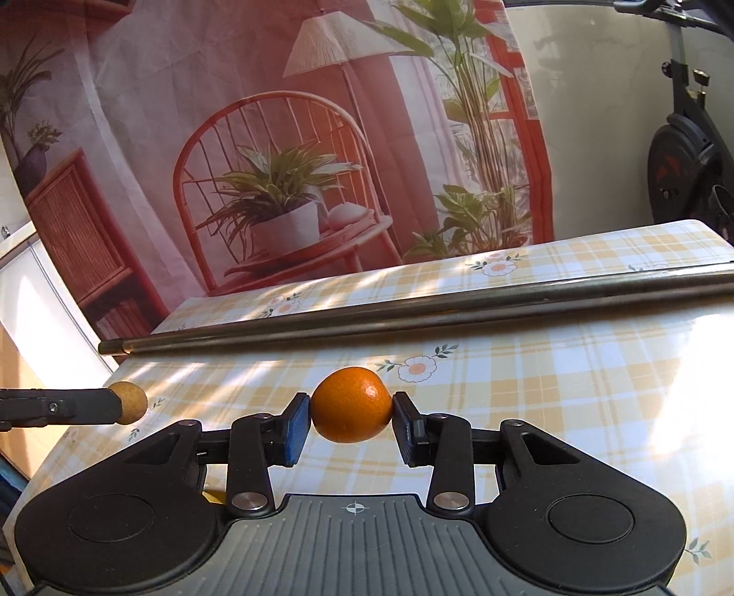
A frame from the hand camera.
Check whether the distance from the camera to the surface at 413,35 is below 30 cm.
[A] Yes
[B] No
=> B
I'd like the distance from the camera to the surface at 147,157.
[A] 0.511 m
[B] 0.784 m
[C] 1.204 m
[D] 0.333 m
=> A
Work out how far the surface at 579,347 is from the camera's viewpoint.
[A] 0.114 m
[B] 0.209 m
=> B
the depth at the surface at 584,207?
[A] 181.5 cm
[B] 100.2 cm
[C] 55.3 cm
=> B
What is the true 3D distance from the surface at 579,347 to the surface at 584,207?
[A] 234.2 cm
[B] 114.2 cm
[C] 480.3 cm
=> B
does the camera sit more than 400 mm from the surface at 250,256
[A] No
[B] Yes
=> B
